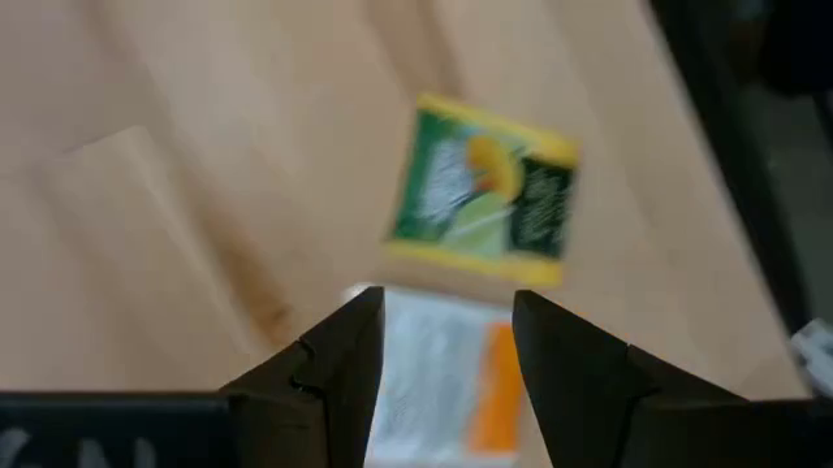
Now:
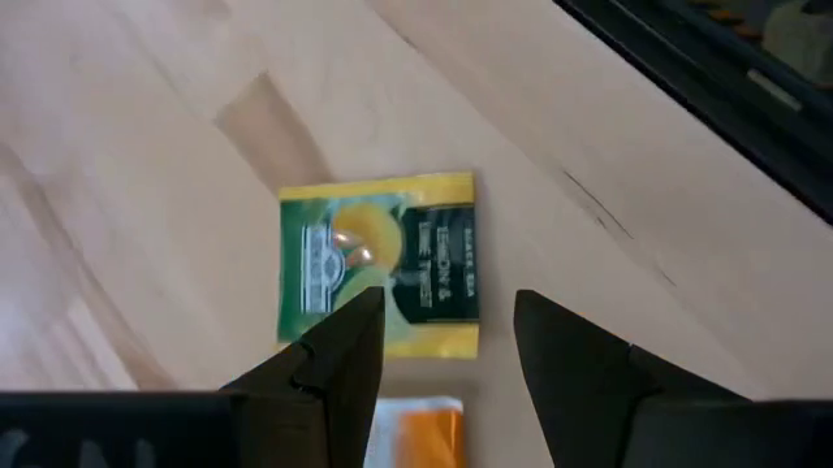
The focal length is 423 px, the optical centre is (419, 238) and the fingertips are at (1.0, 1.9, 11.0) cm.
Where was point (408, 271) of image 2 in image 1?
[517, 207]
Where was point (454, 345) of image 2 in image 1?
[539, 274]
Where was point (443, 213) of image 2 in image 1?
[550, 170]
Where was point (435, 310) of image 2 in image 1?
[530, 243]
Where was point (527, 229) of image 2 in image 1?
[602, 204]
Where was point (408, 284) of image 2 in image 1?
[515, 217]
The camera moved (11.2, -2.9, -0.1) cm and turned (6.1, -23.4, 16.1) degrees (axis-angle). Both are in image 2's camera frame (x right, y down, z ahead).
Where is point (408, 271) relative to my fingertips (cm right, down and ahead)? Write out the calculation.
Same point in image 1: (517, 207)
Lens distortion: small
With the camera's turn undone = (517, 207) rotated by (-6.1, 23.4, -16.1) degrees = (718, 192)
Shift in x = 718 - 408 = 310 px
Pixels from centre = 718 - 419 = 299 px
Depth = (focal length * move right - pixels from centre * move ahead) / shift = (423 * 11.2 - 299 * (-0.1)) / 310 = (4737.6 - (-29.9)) / 310 = 4767.5 / 310 = 15.4 cm
Right of the camera = (x - centre x) * depth / focal length = (408 - 419) * 15.4 / 423 = -0.4 cm
Down from the camera = (y - centre y) * depth / focal length = (271 - 238) * 15.4 / 423 = 1.2 cm
Offset = (right, down, depth) - fingertips = (-0.4, 1.2, 15.4) - (1.0, 1.9, 11.0) = (-1.4, -0.7, 4.4) cm
Between the fingers? no
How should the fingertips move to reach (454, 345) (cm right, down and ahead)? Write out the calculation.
Same point in image 1: (539, 274)
Lens distortion: small
With the camera's turn undone = (539, 274) rotated by (-6.1, 23.4, -16.1) degrees = (780, 262)
Shift in x = 780 - 454 = 326 px
Pixels from centre = 780 - 419 = 361 px
Depth = (focal length * move right - pixels from centre * move ahead) / shift = (423 * 11.2 - 361 * (-0.1)) / 326 = (4737.6 - (-36.1)) / 326 = 4773.7 / 326 = 14.6 cm
Right of the camera = (x - centre x) * depth / focal length = (454 - 419) * 14.6 / 423 = 1.2 cm
Down from the camera = (y - centre y) * depth / focal length = (345 - 238) * 14.6 / 423 = 3.7 cm
Offset = (right, down, depth) - fingertips = (1.2, 3.7, 14.6) - (1.0, 1.9, 11.0) = (0.2, 1.8, 3.6) cm
Between the fingers? no
